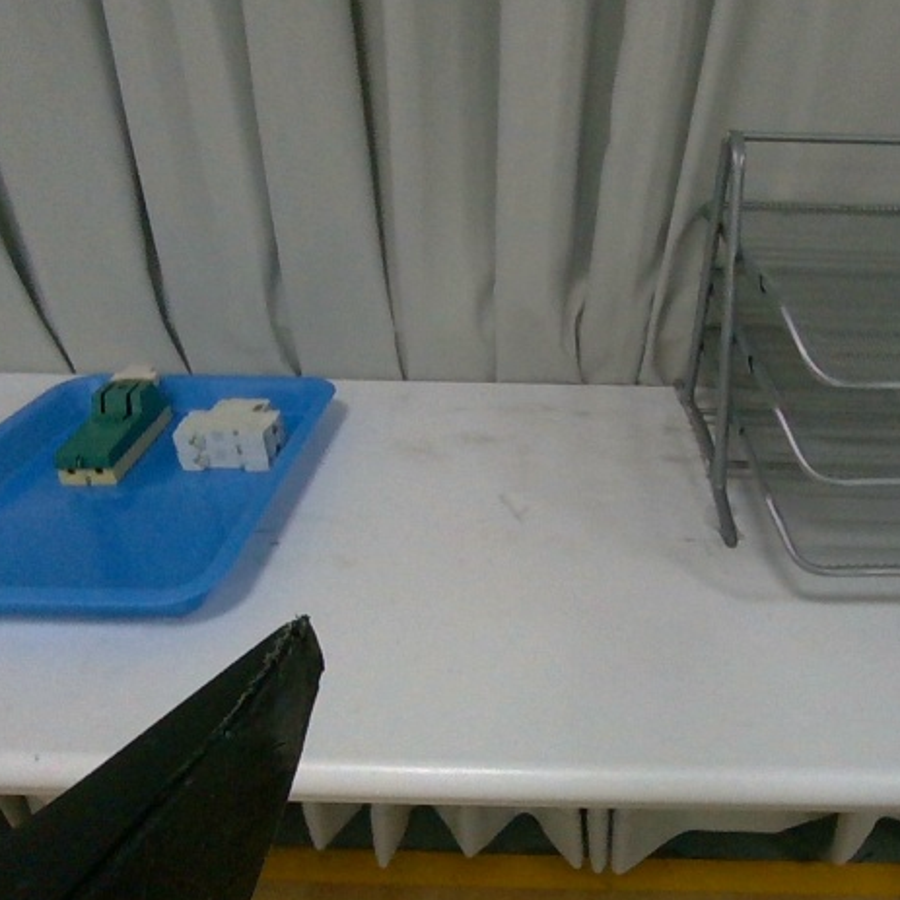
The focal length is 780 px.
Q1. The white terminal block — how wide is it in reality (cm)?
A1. About 8.3 centimetres

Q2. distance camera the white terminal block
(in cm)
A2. About 61.6 centimetres

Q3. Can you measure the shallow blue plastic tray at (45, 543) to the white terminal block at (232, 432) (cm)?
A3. About 15.0 centimetres

